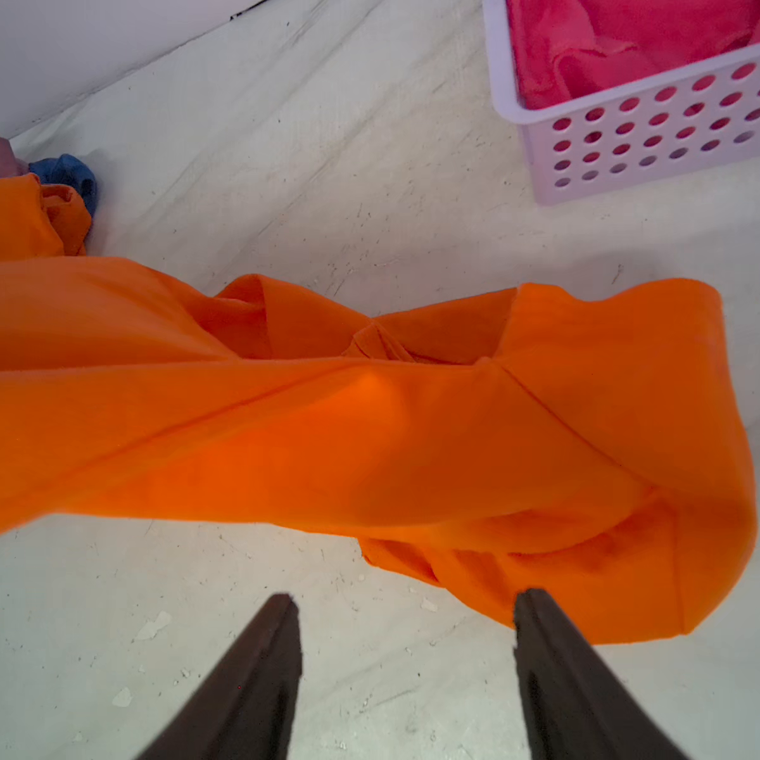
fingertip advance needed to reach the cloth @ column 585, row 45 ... 203 millimetres.
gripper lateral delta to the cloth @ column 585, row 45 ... Right 91 millimetres.
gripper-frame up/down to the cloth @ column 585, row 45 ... Up 130 millimetres.
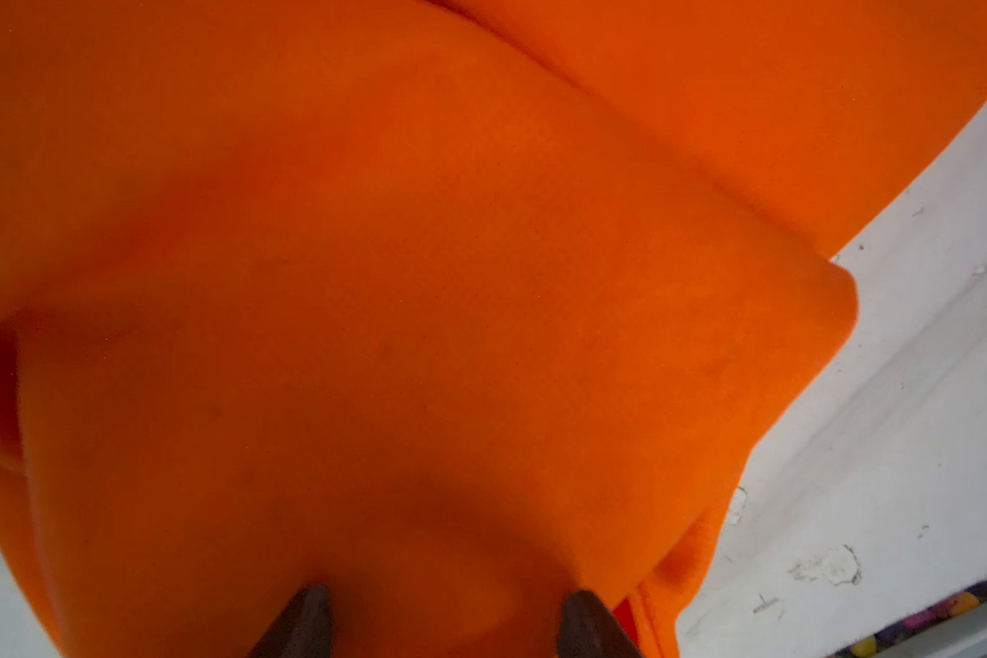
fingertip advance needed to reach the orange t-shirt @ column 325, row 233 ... 29 millimetres.
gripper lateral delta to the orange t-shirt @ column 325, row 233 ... Left 24 millimetres.
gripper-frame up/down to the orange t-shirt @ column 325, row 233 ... Up 63 millimetres.
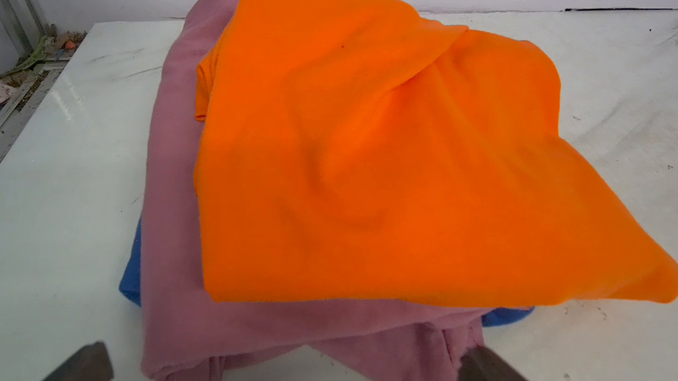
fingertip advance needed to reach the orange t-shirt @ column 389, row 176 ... 59 millimetres.
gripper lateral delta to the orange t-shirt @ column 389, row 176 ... Right 38 millimetres.
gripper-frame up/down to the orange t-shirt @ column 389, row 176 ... Up 21 millimetres.
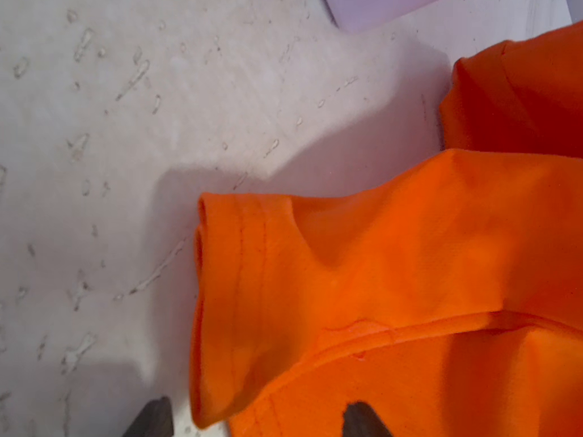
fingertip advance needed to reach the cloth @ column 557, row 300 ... 41 millimetres.
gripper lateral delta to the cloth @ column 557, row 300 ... Right 101 millimetres.
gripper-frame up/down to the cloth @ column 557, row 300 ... Up 2 millimetres.
